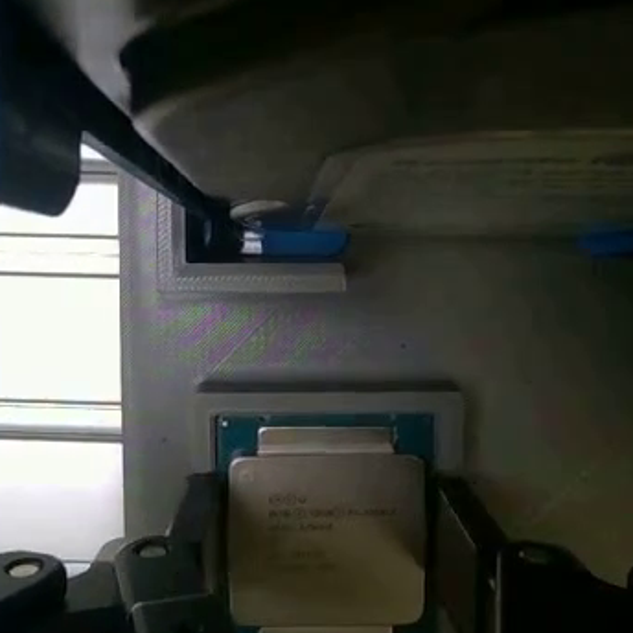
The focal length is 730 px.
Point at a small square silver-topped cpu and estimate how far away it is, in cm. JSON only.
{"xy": [326, 527], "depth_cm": 14.8}
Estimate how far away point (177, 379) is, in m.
0.164
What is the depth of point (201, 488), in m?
0.142
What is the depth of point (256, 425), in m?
0.155
